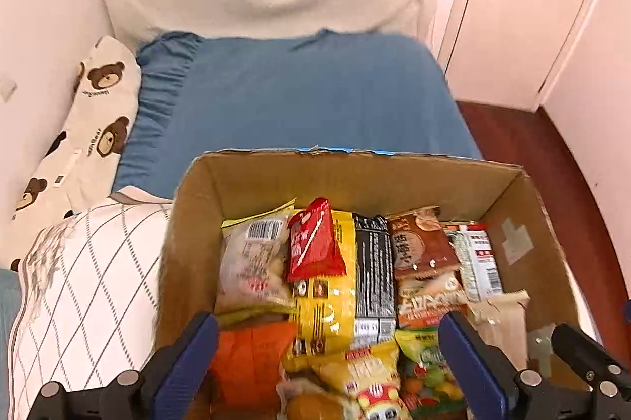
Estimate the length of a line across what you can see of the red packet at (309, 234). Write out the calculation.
Physical size ≈ 5.6 cm
Endpoints: (305, 209), (316, 277)
Apparent size = √((316 − 305)² + (277 − 209)²) = 69 px
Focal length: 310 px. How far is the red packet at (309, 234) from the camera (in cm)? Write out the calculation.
Depth = focal length × physical size ÷ apparent size = 310 × 5.6 ÷ 69 = 25.2 cm
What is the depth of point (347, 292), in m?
0.26
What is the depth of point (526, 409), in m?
0.06
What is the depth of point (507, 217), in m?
0.30
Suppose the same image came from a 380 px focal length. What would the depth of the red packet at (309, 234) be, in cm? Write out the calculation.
Depth = focal length × physical size ÷ apparent size = 380 × 5.6 ÷ 69 = 30.8 cm
